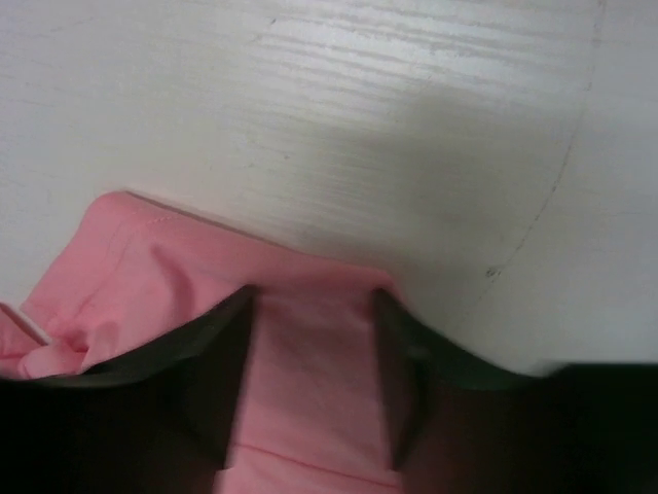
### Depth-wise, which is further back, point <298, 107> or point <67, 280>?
Point <67, 280>.

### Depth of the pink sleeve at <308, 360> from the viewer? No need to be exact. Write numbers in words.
Seventeen centimetres.

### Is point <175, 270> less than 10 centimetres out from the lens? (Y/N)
N.

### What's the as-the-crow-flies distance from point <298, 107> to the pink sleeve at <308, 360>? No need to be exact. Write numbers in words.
Ten centimetres.

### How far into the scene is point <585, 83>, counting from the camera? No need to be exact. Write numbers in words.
Twelve centimetres.

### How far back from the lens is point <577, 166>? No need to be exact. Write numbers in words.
Thirteen centimetres.

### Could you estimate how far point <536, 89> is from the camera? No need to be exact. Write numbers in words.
Twelve centimetres.

